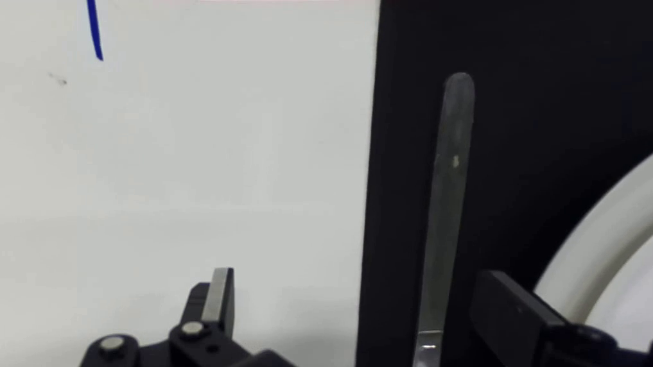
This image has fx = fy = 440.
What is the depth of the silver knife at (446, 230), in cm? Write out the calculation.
Real size ≈ 1.4 cm
Edge pixels: (426, 228), (458, 232)
Size in the image = √((458 − 426)² + (232 − 228)²) = 32 px
Distance = focal length × real size ÷ size in the image = 440 × 1.4 ÷ 32 = 19.2 cm
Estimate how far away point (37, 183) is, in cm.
16.9
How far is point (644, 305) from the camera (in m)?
0.20
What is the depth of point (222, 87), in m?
0.17
